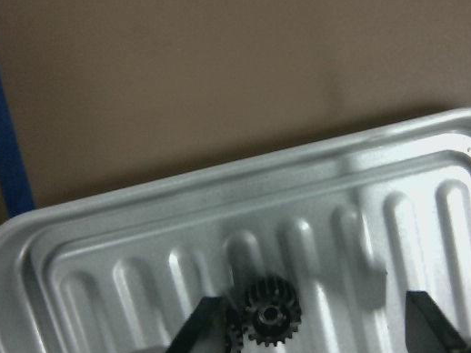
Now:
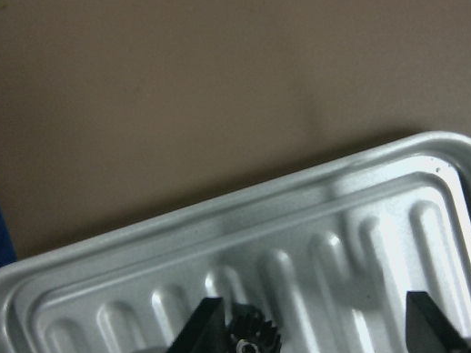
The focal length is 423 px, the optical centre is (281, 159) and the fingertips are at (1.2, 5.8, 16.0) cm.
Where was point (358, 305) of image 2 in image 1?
[374, 280]
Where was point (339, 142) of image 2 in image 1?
[369, 113]
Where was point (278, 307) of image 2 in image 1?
[296, 274]
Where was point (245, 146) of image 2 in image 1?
[272, 110]
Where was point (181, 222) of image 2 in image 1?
[203, 183]
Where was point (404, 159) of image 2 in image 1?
[435, 136]
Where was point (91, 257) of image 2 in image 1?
[110, 212]
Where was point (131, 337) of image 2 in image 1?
[146, 294]
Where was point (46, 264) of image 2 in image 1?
[64, 215]
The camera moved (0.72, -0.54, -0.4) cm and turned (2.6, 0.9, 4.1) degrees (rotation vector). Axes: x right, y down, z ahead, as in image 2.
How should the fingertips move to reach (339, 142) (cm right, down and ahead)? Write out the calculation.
In image 1: (369, 113)
Lens distortion: small
With the camera's turn undone = (369, 113) rotated by (-2.6, -0.9, -4.1) degrees = (359, 127)
Disparity in x = 359 − 339 = 20 px
Pixels from centre = 359 − 281 = 78 px
Depth = (focal length × move right − pixels from centre × move ahead) ÷ disparity = (423 × 0.72 − 78 × (-0.4)) ÷ 20 = (304.56 − (-31.2)) ÷ 20 = 335.76 ÷ 20 = 16.8 cm
Right of the camera = (x − centre x) × depth ÷ focal length = (339 − 281) × 16.8 ÷ 423 = 2.3 cm
Down from the camera = (y − centre y) × depth ÷ focal length = (142 − 159) × 16.8 ÷ 423 = -0.7 cm
From the fingertips = (right, down, depth) − fingertips = (2.3, -0.7, 16.8) − (1.2, 5.8, 16.0) = (1.1, -6.5, 0.8) cm
Would closing now pinch that exact spot? no
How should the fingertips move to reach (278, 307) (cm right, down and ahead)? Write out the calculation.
In image 1: (296, 274)
Lens distortion: small
With the camera's turn undone = (296, 274) rotated by (-2.6, -0.9, -4.1) degrees = (298, 294)
Disparity in x = 298 − 278 = 20 px
Pixels from centre = 298 − 281 = 17 px
Depth = (focal length × move right − pixels from centre × move ahead) ÷ disparity = (423 × 0.72 − 17 × (-0.4)) ÷ 20 = (304.56 − (-6.8)) ÷ 20 = 311.36 ÷ 20 = 15.6 cm
Right of the camera = (x − centre x) × depth ÷ focal length = (278 − 281) × 15.6 ÷ 423 = -0.1 cm
Down from the camera = (y − centre y) × depth ÷ focal length = (307 − 159) × 15.6 ÷ 423 = 5.5 cm
From the fingertips = (right, down, depth) − fingertips = (-0.1, 5.5, 15.6) − (1.2, 5.8, 16.0) = (-1.3, -0.3, -0.4) cm
Would closing now pinch that exact spot? yes
